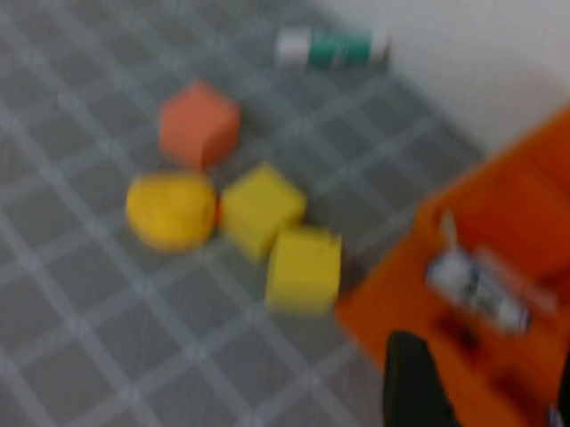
Hey, how wide's the orange block at <199, 119>? A rough figure will do.
5 centimetres
Depth of the orange block at <199, 119> from the viewer? A rough figure will do.
32 centimetres
